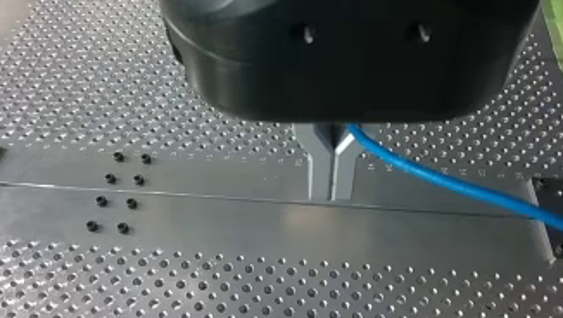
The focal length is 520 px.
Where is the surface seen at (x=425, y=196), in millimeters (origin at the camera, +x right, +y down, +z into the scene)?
(151, 39, 547)

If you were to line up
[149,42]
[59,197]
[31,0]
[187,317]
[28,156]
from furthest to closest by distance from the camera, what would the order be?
1. [31,0]
2. [149,42]
3. [28,156]
4. [59,197]
5. [187,317]

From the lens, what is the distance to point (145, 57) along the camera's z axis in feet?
2.277

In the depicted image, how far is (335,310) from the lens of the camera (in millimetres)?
464

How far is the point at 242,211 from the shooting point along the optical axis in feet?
1.753

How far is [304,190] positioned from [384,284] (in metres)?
0.128

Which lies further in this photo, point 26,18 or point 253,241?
point 26,18

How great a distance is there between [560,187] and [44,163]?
551mm

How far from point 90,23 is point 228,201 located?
37.1cm

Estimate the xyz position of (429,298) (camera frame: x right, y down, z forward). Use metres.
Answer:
(0.134, 0.126, 0.473)

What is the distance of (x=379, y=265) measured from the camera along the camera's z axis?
1.621 feet

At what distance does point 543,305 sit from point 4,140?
0.580 metres

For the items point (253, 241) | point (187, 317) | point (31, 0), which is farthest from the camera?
point (31, 0)

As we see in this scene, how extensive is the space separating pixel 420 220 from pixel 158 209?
0.873 ft

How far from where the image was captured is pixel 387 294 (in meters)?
0.474

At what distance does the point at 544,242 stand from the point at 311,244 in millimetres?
228

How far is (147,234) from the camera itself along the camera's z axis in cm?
51.6

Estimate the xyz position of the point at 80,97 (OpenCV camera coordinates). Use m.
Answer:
(-0.244, -0.074, 0.644)

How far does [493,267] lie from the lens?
1.619 ft

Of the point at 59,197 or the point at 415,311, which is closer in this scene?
the point at 415,311

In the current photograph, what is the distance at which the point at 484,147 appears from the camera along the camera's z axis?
0.592m

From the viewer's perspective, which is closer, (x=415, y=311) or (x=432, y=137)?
(x=415, y=311)

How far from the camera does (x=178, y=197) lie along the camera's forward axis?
1.787 feet
